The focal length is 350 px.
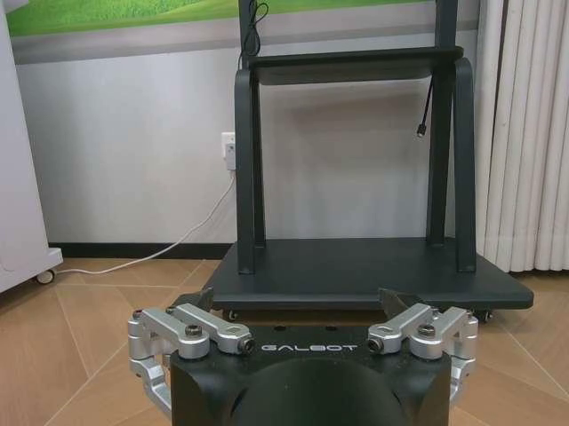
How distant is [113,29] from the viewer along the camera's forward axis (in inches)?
43.42

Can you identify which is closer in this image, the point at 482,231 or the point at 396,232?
the point at 482,231

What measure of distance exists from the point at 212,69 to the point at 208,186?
375 millimetres

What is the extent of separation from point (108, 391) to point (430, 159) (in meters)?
0.942

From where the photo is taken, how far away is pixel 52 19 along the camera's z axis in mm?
1118

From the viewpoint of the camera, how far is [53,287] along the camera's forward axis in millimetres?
1031

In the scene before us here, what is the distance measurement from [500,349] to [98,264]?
1.207m

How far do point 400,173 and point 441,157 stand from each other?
158 millimetres

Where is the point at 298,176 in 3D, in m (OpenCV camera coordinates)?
(0.059, -0.130, 1.135)

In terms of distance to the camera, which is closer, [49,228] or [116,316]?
[116,316]

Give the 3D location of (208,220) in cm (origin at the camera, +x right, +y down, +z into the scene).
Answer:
(-24.8, 1.6, 120.6)

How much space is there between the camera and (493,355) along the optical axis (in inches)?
25.51

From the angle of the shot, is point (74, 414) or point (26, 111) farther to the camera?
point (26, 111)

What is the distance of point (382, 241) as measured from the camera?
41.80 inches

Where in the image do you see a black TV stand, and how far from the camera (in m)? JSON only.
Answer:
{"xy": [356, 276], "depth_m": 0.819}

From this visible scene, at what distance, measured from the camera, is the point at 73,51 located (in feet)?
3.719

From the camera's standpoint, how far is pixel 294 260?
94.3 cm

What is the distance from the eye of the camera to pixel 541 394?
549mm
